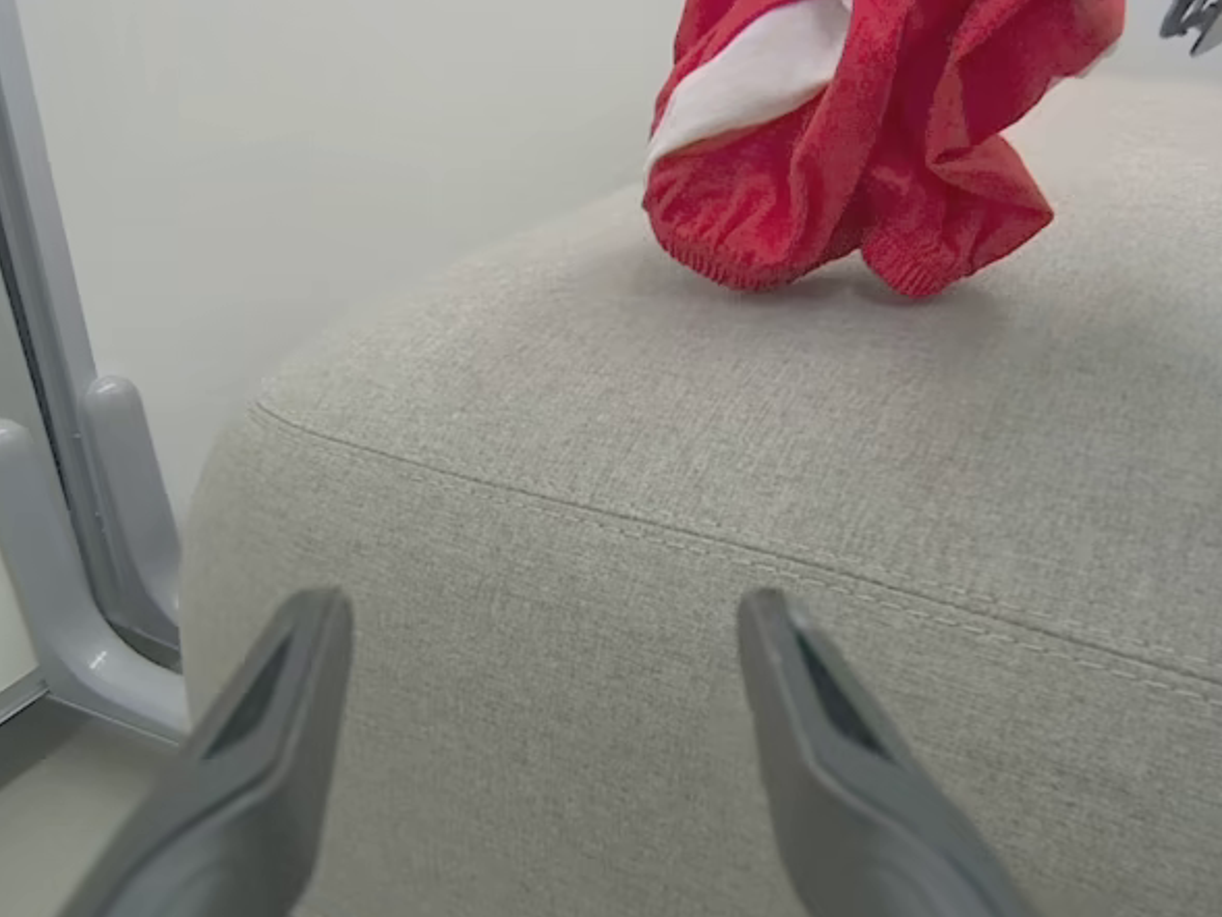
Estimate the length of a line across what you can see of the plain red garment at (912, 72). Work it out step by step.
Actual size ≈ 13.1 cm
Opposite edges: (677, 29), (1042, 97)
Size in pixels = √((1042 - 677)² + (97 - 29)²) = 371 px
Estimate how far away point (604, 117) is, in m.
1.091
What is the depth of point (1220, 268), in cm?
36.9
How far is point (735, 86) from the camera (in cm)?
33.4
